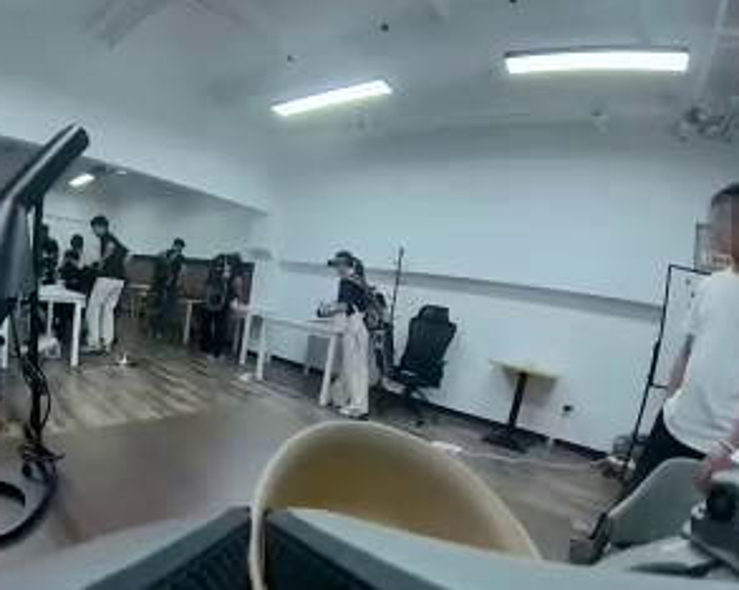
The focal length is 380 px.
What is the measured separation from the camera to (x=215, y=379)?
363.4 centimetres

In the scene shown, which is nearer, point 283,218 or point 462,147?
point 462,147

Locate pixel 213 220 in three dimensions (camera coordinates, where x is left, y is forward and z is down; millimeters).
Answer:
(2218, 5171, -1125)

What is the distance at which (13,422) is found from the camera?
1557mm

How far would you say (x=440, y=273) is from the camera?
4083 millimetres

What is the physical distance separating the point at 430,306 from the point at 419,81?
2212 millimetres

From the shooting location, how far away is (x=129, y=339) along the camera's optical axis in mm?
4232

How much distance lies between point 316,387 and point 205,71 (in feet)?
12.112

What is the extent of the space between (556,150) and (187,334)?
4.684 metres

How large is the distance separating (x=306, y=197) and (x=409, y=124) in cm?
159.7

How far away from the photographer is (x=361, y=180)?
454.5 cm

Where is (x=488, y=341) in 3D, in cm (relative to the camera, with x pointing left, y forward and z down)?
(-117.0, 383.5, 44.4)

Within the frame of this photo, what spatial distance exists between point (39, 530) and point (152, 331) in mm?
4943

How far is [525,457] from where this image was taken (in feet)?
10.127

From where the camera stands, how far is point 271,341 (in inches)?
195.23

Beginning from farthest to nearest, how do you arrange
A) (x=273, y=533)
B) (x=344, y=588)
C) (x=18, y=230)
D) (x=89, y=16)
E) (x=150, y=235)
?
(x=150, y=235) → (x=89, y=16) → (x=18, y=230) → (x=273, y=533) → (x=344, y=588)

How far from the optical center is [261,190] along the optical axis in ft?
16.056

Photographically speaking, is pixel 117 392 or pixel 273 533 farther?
pixel 117 392

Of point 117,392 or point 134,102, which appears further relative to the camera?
point 134,102

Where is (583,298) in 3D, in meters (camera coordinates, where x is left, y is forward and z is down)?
(-1.967, 3.493, 0.014)

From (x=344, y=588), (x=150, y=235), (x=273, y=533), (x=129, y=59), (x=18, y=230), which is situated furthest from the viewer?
(x=150, y=235)

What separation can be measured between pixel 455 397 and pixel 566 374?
1.079 m

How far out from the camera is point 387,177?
14.464 feet
